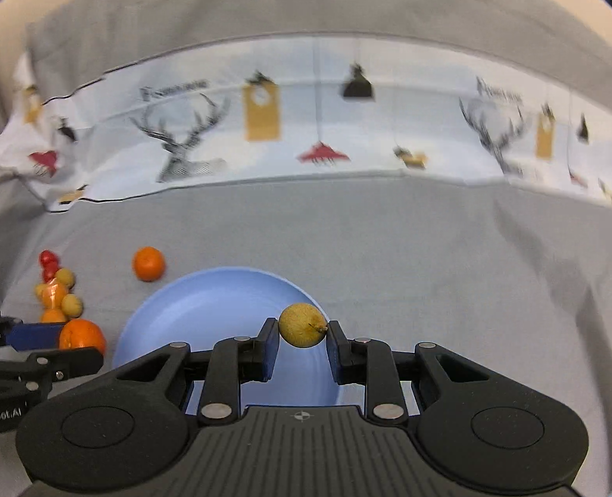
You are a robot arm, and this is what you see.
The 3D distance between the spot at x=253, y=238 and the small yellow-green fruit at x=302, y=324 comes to 224 millimetres.
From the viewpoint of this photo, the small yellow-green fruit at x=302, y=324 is 136 millimetres away.
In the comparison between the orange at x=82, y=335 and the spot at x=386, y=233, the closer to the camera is the orange at x=82, y=335.
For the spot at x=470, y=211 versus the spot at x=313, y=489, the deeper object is the spot at x=470, y=211.
